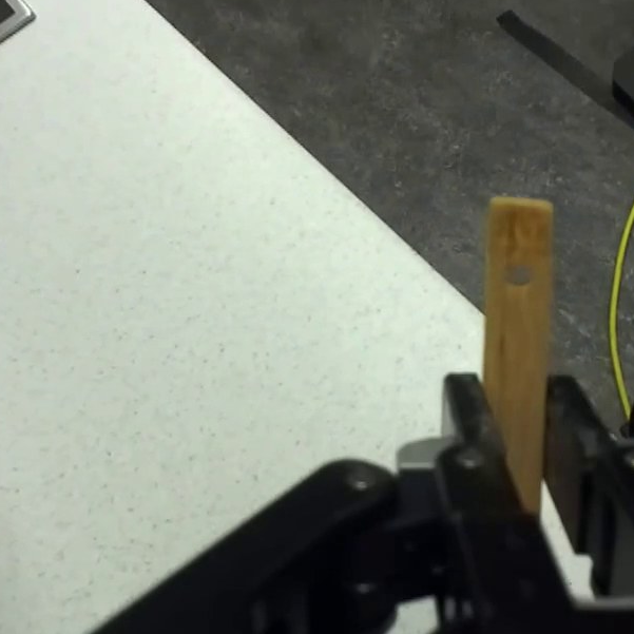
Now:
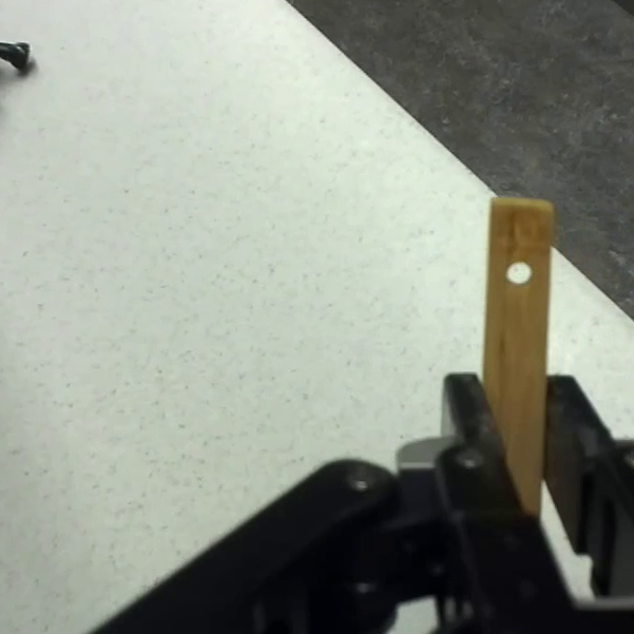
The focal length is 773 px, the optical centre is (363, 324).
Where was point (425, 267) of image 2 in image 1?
[372, 345]
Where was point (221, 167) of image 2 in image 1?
[171, 247]
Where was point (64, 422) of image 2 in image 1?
[11, 508]
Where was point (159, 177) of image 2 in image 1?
[110, 258]
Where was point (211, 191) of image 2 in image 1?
[162, 271]
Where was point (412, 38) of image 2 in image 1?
[365, 105]
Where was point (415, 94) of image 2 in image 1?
[368, 159]
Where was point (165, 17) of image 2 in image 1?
[117, 100]
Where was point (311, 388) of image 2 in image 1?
[261, 468]
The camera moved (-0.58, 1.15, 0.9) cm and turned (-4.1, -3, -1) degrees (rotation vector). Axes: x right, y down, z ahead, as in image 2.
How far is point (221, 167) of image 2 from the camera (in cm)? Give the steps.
Same point in image 1: (171, 247)
Lens distortion: small
With the camera's turn undone = (171, 247) rotated by (4.1, 3, 1) degrees = (214, 189)
Disparity in y = 189 − 167 = 22 px
Pixels from centre = 189 − 324 = -135 px
Depth = (focal length × move down − pixels from centre × move ahead) ÷ disparity = (773 × 1.15 − (-135) × 0.9) ÷ 22 = (888.95 − (-121.5)) ÷ 22 = 1010.45 ÷ 22 = 45.9 cm
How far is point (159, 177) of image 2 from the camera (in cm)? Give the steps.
Same point in image 1: (110, 258)
Lens distortion: small
With the camera's turn undone = (110, 258) rotated by (4.1, 3, 1) degrees = (154, 199)
Disparity in y = 199 − 177 = 22 px
Pixels from centre = 199 − 324 = -125 px
Depth = (focal length × move down − pixels from centre × move ahead) ÷ disparity = (773 × 1.15 − (-125) × 0.9) ÷ 22 = (888.95 − (-112.5)) ÷ 22 = 1001.45 ÷ 22 = 45.5 cm
